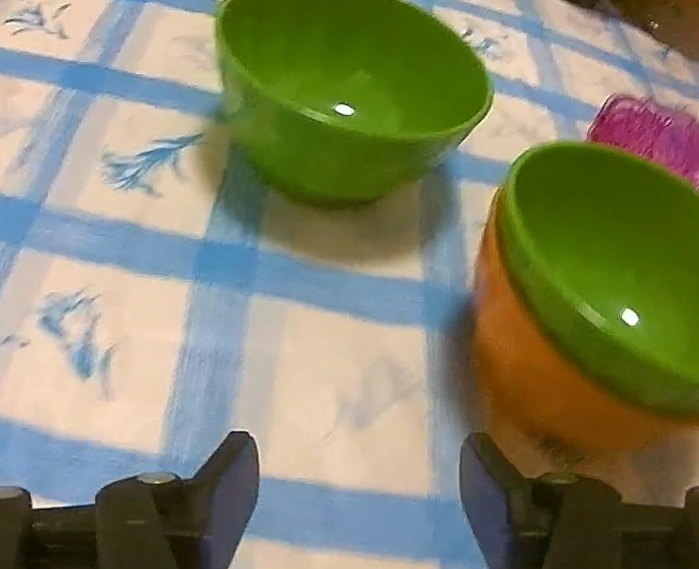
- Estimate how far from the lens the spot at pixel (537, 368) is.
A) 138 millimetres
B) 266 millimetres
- B)
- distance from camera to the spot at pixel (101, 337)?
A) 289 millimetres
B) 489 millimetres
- A)
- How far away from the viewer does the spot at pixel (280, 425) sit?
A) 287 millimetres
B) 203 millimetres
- A)
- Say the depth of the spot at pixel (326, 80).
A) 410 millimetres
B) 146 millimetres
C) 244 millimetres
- A)
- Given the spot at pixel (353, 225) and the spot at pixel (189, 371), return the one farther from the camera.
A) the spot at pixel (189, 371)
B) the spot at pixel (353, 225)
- B)
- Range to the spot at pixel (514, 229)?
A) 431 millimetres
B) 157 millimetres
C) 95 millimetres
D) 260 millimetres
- D)
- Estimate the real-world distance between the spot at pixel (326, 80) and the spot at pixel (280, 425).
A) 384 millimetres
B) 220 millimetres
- B)
